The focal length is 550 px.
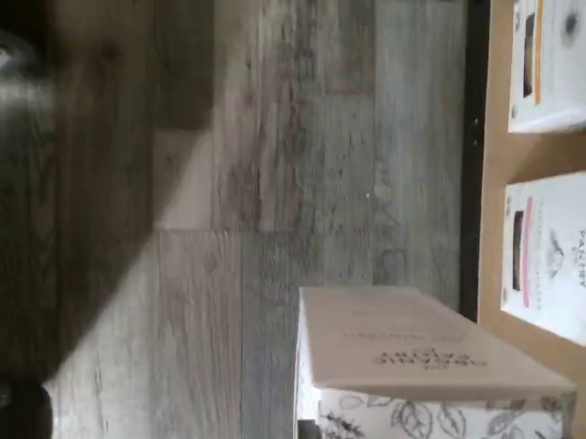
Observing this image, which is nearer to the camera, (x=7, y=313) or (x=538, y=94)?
(x=538, y=94)

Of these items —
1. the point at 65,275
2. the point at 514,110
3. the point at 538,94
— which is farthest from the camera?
the point at 65,275

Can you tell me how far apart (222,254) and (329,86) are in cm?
21.4

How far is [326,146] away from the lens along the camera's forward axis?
0.596 meters

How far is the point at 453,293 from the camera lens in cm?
60.5

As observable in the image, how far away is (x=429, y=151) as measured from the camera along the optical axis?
599 mm

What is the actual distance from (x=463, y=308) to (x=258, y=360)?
229 mm

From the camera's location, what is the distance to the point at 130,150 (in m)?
0.592

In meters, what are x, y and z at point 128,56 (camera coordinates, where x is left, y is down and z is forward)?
(0.183, -0.184, 0.589)

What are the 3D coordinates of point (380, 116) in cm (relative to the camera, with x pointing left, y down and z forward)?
(-8.6, -12.2, 59.6)

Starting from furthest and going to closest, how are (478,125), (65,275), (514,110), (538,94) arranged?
(65,275)
(478,125)
(514,110)
(538,94)

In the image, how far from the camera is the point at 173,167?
593 mm

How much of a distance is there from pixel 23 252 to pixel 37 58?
0.203 meters

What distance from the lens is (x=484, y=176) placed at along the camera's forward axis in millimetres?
532

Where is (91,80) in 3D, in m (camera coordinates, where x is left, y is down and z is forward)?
(0.223, -0.159, 0.589)

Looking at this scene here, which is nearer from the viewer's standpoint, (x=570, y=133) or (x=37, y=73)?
(x=570, y=133)

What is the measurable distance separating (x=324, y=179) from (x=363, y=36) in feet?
0.520

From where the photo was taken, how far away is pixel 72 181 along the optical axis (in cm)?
59.2

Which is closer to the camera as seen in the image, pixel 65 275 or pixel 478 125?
pixel 478 125

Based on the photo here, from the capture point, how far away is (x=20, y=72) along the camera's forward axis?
0.585 meters

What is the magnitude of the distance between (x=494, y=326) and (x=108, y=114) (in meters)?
0.451

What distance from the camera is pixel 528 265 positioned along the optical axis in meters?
0.462

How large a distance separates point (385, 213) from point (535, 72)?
20.3 cm
